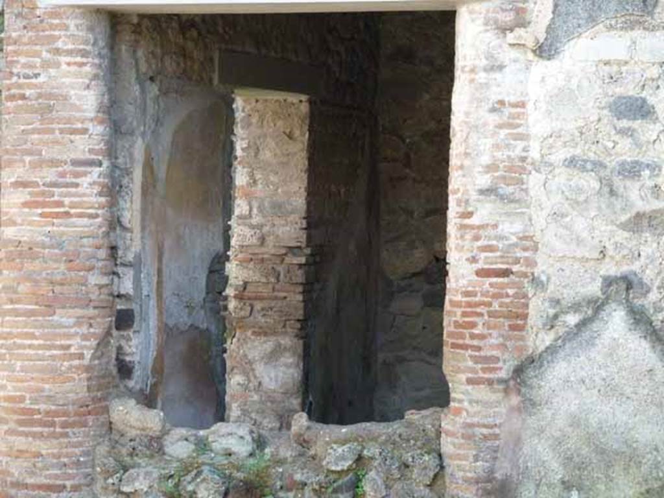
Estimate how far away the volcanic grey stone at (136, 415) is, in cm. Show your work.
Edges: (109, 417), (163, 417)
True span ≈ 28.3 cm
Apparent span = 163 − 109 = 54 px
Focal length ≈ 1460 px
Depth = focal length × true span ÷ apparent span = 1460 × 28.3 ÷ 54 = 765.1 cm
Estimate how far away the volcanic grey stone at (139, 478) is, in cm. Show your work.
Edges: (120, 480), (158, 480)
True span ≈ 19.0 cm
Apparent span = 158 − 120 = 38 px
Depth = focal length × true span ÷ apparent span = 1460 × 19.0 ÷ 38 = 730.0 cm
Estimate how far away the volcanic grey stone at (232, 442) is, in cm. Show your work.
Edges: (206, 440), (258, 440)
True span ≈ 26.7 cm
Apparent span = 258 − 206 = 52 px
Depth = focal length × true span ÷ apparent span = 1460 × 26.7 ÷ 52 = 749.7 cm
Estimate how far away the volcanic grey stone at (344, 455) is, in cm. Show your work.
Edges: (324, 456), (359, 456)
True span ≈ 17.7 cm
Apparent span = 359 − 324 = 35 px
Depth = focal length × true span ÷ apparent span = 1460 × 17.7 ÷ 35 = 738.3 cm
